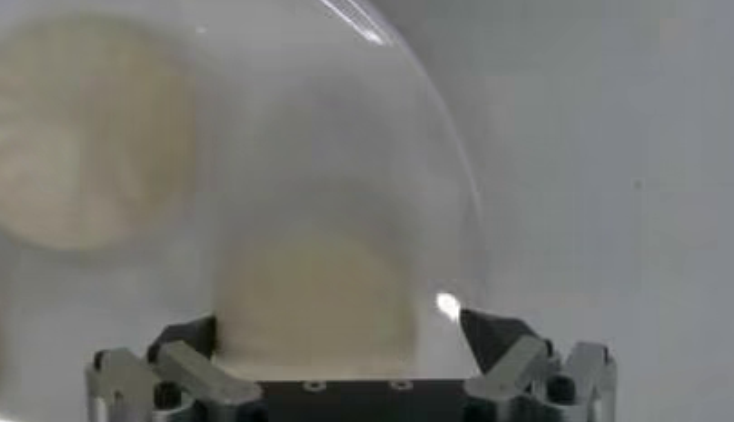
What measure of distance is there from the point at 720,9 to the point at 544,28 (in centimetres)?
10.2

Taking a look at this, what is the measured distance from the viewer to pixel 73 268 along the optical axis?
0.212 metres

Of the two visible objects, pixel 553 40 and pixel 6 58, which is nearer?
pixel 6 58

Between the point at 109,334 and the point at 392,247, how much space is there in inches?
4.54

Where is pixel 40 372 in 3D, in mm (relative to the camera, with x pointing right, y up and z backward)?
(-120, -59, -211)

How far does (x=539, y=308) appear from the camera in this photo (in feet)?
0.923

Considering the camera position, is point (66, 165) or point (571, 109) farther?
point (571, 109)

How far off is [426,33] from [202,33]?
0.097m

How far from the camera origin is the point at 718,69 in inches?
12.14

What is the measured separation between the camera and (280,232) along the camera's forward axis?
0.798 feet

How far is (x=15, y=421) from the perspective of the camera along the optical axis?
0.210 metres

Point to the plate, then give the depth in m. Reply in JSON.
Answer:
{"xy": [278, 62], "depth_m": 0.223}

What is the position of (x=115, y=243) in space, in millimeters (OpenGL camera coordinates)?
(-94, -12, -215)

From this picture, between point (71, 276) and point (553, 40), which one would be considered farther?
point (553, 40)

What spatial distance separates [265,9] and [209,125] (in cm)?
4.8

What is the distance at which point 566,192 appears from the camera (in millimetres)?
283

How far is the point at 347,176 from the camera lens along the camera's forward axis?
238 mm

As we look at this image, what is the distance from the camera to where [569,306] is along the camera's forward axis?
28.7cm
